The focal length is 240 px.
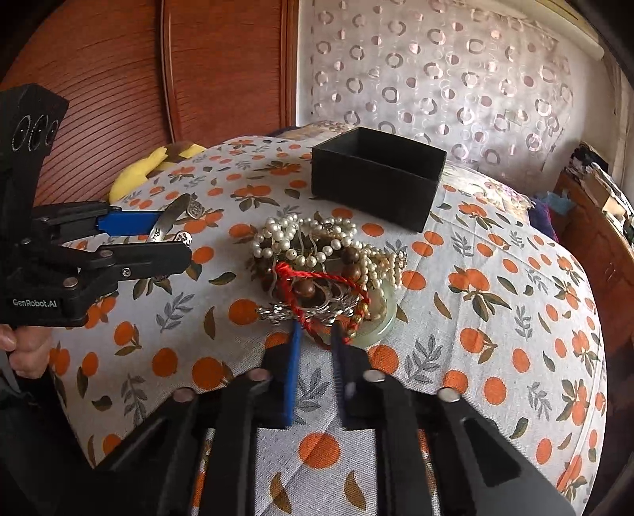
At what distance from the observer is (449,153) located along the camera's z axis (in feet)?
5.503

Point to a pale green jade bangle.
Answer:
(377,330)

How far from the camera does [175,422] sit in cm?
5.0

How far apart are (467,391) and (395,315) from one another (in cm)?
7.5

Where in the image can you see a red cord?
[313, 278]

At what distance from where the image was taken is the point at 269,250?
0.173 m

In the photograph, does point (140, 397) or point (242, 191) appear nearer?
point (140, 397)

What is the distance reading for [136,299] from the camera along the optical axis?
0.161m

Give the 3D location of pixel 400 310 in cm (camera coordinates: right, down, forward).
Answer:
(5.9, 3.0, 16.4)

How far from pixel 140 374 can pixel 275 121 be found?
1.392 m

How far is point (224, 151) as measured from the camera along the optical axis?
1.244 ft

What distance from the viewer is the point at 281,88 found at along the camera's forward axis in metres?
1.081

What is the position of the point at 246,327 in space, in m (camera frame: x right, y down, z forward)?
(-0.045, 0.039, 0.152)

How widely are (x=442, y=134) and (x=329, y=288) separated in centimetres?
209.9

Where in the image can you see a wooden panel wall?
(119, 79)

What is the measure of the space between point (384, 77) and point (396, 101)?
23.3 cm

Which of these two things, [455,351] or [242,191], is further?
[242,191]

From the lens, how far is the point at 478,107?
1271 millimetres

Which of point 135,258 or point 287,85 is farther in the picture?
point 287,85

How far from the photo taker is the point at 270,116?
3.714 ft
